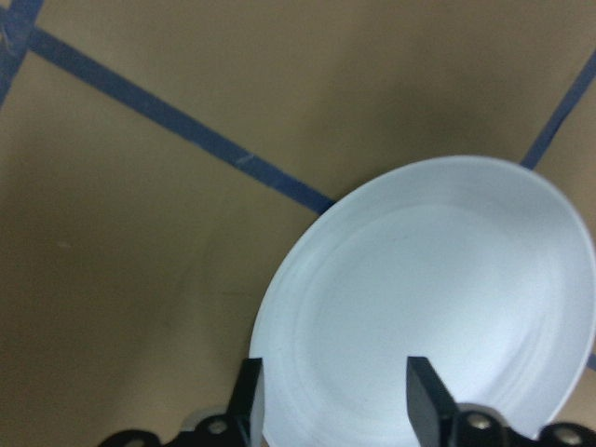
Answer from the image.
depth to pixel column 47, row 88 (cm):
18
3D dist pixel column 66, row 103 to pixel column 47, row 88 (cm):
1
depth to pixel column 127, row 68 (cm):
19
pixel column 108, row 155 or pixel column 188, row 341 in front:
pixel column 108, row 155
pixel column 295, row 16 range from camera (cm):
20
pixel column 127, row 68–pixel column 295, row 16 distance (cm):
8
